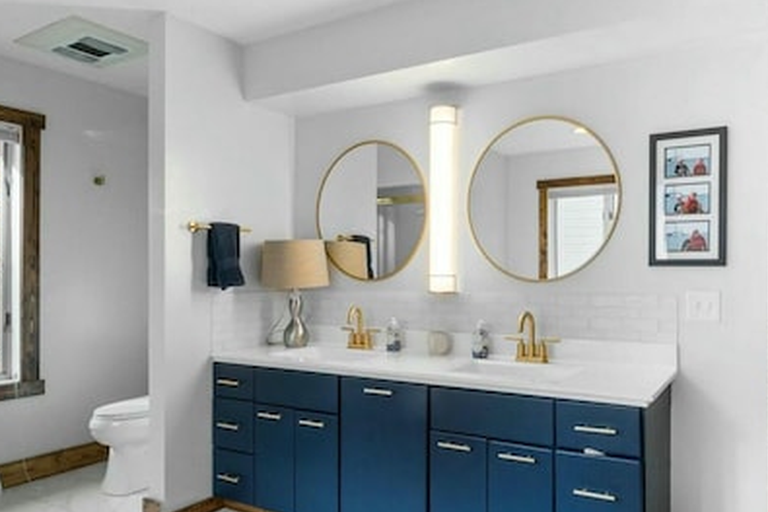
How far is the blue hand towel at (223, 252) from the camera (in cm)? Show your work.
Opposite edges: (224, 222), (224, 290)
Actual size ≈ 33.7 cm
Size in the image = 290 - 222 = 68 px
Focal length ≈ 650 px
Depth = focal length · actual size / size in the image = 650 · 33.7 / 68 = 322.1 cm
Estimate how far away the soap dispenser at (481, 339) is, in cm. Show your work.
Opposite edges: (482, 320), (480, 359)
Actual size ≈ 18.8 cm
Size in the image = √((482 - 480)² + (359 - 320)²) = 39 px
Depth = focal length · actual size / size in the image = 650 · 18.8 / 39 = 313.3 cm
